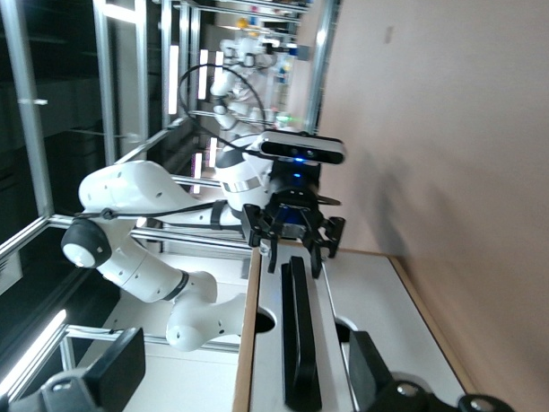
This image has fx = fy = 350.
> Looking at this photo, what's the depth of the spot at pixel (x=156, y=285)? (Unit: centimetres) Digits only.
87.6
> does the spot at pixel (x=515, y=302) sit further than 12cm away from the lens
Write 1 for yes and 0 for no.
1
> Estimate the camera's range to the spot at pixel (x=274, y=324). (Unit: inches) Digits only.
13.6
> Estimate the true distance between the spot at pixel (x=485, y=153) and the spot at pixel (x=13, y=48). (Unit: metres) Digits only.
1.549
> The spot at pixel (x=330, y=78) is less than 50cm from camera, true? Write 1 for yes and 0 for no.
0
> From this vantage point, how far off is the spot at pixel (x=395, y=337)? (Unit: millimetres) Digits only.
336
